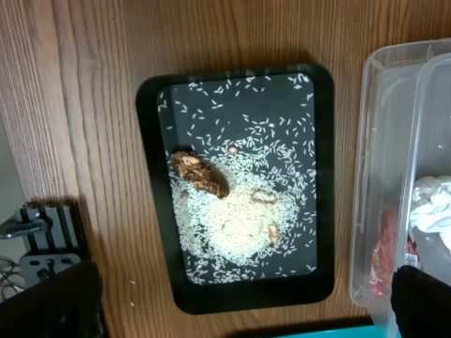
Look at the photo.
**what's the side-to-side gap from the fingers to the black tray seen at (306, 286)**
Right 7.5 centimeters.

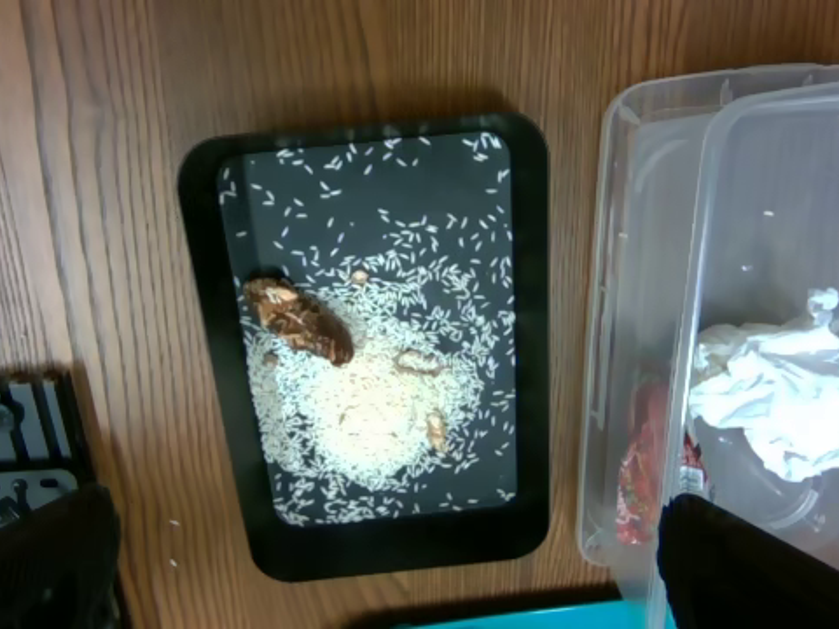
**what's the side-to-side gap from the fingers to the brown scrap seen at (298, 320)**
Left 5.3 centimeters.

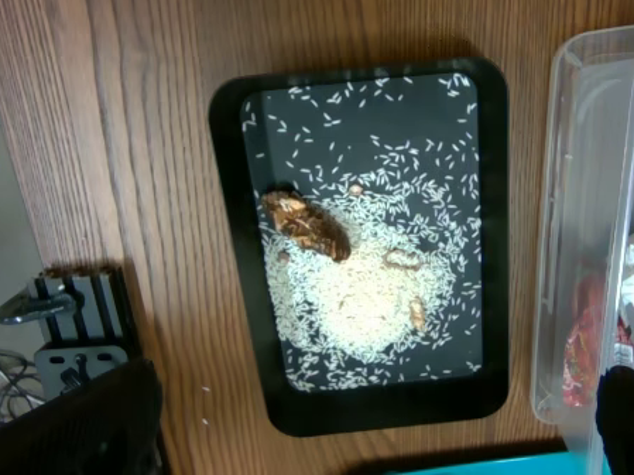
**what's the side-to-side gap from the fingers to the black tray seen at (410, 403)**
Right 2.5 centimeters.

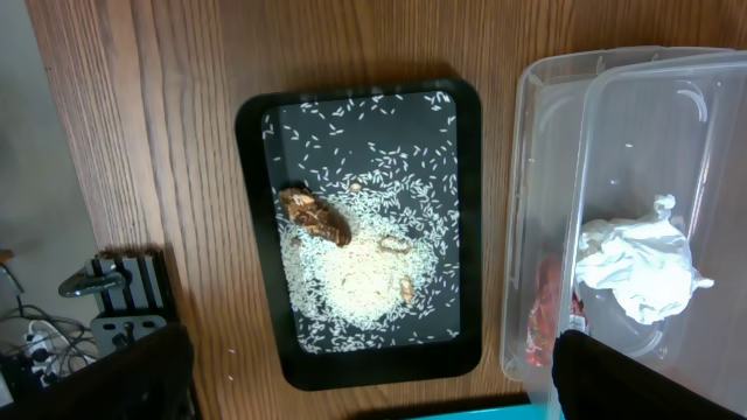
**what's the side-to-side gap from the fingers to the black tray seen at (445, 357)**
Right 7.3 centimeters.

